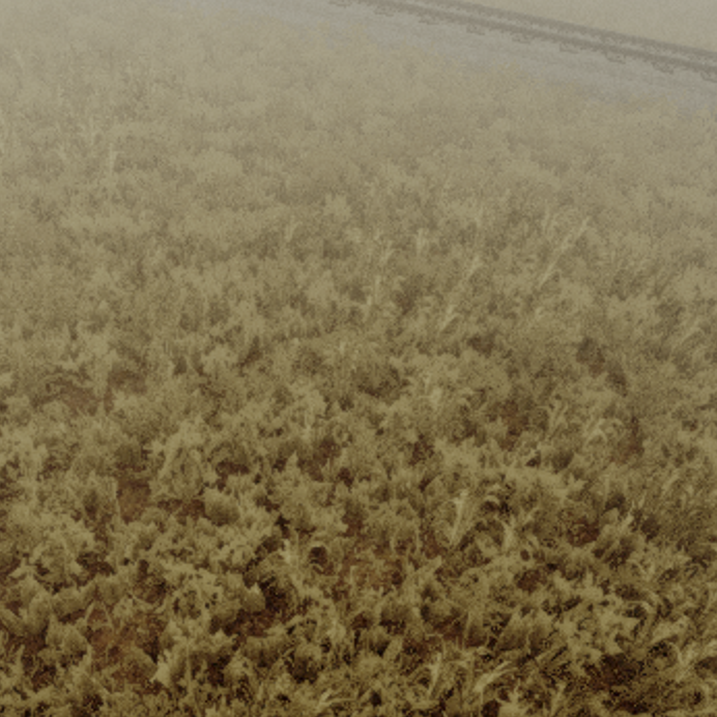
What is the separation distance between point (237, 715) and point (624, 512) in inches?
144

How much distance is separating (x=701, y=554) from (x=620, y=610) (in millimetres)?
1161

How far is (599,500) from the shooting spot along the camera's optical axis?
5634 millimetres

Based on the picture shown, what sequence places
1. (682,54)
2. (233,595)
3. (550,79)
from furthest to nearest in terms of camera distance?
(682,54), (550,79), (233,595)

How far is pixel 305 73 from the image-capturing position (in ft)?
45.4

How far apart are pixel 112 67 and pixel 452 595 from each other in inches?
425

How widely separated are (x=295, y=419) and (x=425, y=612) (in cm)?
220

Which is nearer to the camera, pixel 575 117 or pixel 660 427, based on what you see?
pixel 660 427

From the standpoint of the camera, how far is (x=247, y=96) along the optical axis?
476 inches

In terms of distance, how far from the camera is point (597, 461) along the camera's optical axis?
235 inches

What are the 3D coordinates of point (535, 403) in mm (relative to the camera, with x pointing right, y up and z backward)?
(1741, -484, -6579)

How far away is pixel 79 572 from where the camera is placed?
14.5ft

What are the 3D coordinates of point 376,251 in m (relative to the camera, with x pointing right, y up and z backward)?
(0.19, 1.13, -7.76)

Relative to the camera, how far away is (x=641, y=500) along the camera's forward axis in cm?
505

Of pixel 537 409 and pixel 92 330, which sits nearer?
pixel 537 409

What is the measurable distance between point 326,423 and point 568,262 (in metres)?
4.28

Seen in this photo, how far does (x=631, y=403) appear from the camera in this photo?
679 cm

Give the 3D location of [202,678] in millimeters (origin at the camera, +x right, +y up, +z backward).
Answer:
(-972, -1992, -3836)

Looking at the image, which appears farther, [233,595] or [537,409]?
[537,409]

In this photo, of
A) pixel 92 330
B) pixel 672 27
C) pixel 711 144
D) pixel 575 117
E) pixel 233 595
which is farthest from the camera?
pixel 672 27

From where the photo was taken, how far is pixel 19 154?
875 cm

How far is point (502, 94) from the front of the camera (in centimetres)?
1428

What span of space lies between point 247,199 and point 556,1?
58.4ft
